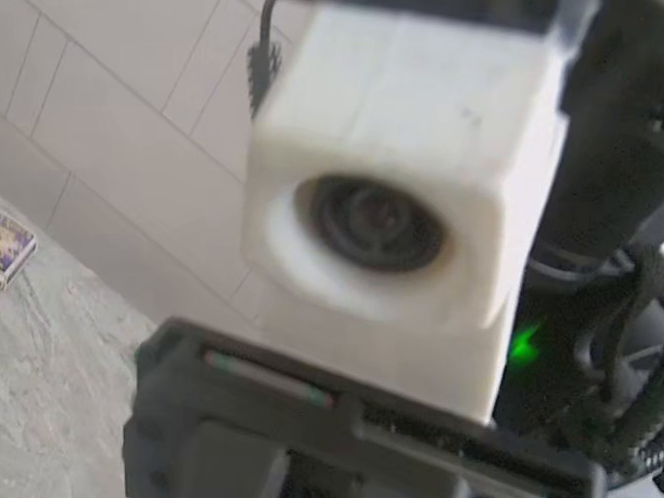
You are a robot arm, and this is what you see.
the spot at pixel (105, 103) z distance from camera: 74 cm
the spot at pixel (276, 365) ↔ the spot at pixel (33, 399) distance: 51 cm
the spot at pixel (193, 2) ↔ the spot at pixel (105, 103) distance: 14 cm
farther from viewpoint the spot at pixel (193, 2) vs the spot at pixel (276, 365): the spot at pixel (193, 2)
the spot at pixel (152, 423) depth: 15 cm
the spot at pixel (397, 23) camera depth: 10 cm
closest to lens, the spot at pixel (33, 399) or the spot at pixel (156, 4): the spot at pixel (33, 399)
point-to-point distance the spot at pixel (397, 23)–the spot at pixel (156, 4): 66 cm
